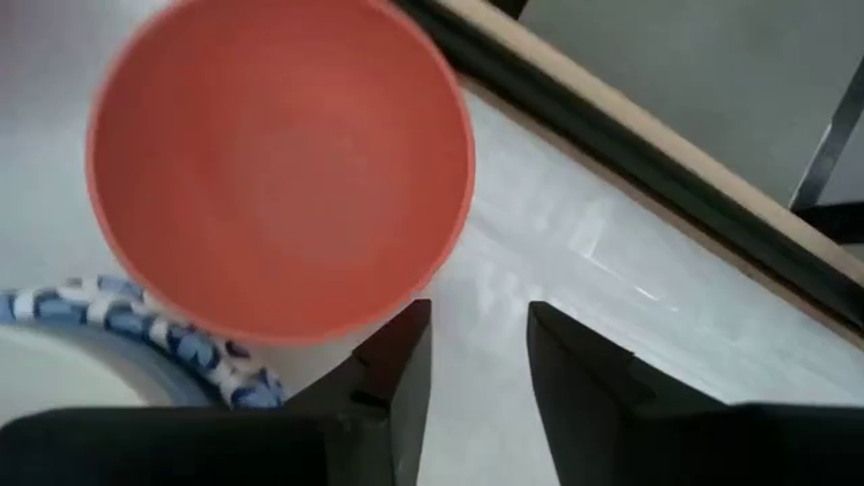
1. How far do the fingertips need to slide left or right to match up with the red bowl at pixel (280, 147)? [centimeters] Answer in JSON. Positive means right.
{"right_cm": -9.3}
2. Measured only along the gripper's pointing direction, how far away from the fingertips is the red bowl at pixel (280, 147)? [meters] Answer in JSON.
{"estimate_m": 0.138}
